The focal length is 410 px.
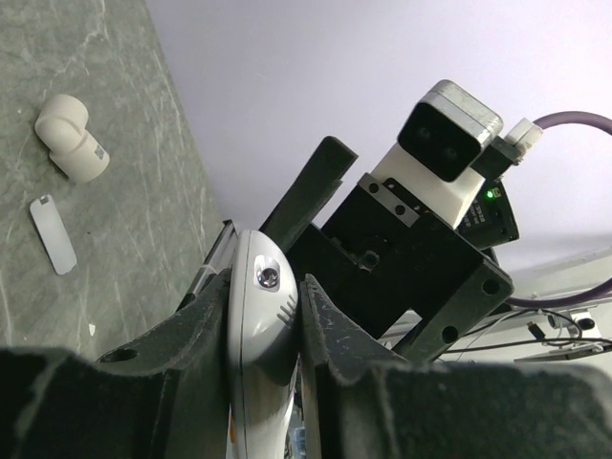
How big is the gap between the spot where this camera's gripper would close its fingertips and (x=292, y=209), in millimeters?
83

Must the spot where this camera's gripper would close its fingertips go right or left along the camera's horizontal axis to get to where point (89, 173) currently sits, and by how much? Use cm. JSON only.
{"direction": "left", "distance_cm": 16.9}

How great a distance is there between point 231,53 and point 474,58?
0.40 m

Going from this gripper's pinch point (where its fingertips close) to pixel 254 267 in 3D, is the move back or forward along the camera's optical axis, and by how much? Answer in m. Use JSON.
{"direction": "back", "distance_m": 0.034}

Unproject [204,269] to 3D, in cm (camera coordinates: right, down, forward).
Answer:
(-15.2, 5.9, 60.9)

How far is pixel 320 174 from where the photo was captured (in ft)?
0.76

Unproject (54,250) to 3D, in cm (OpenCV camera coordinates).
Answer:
(-19.4, 1.6, 30.9)

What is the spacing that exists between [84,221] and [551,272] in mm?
899

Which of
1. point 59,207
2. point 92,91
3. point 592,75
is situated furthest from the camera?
point 592,75

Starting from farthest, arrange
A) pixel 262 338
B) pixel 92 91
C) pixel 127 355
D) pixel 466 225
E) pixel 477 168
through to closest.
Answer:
1. pixel 92 91
2. pixel 466 225
3. pixel 477 168
4. pixel 262 338
5. pixel 127 355

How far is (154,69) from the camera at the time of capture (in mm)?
596

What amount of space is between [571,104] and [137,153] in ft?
2.36

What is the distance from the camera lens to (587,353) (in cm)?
67.9

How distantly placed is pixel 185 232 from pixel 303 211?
15.17 inches

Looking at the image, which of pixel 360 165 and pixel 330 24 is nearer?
pixel 330 24

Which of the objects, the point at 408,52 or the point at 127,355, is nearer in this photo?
the point at 127,355

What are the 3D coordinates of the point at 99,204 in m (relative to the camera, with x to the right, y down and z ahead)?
(-0.198, -0.024, 0.386)

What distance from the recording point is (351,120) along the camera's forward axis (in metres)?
0.72

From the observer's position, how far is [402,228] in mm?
243

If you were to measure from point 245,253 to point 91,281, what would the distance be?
0.941 feet

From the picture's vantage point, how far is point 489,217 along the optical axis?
11.43 inches

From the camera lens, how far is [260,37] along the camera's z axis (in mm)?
665

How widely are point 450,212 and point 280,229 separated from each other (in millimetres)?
98

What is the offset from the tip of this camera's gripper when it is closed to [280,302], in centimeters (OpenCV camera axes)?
(0.6, 0.1, -3.9)

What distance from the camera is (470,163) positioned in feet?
0.72

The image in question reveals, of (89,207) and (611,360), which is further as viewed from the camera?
(611,360)

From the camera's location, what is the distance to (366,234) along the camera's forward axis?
0.819ft
